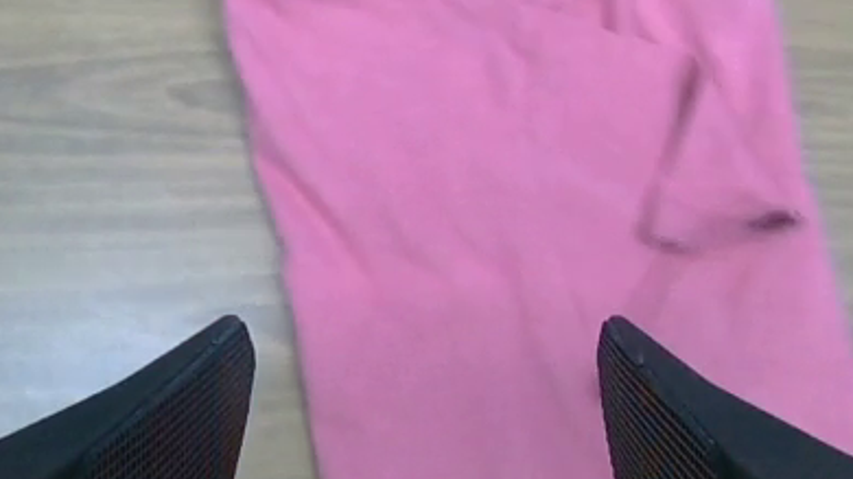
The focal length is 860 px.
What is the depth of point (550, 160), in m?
0.381
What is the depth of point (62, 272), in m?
0.333
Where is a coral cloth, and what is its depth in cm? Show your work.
Pixel: (526, 143)
Opposite edges: (302, 370), (827, 262)
Size in the image = sqrt((827 - 302)^2 + (370 - 262)^2) = 536 px
Physical size ≈ 24.4 cm
Distance from the camera = focal length * physical size / size in the image = 860 * 24.4 / 536 = 39.1 cm
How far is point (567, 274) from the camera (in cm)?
37.5
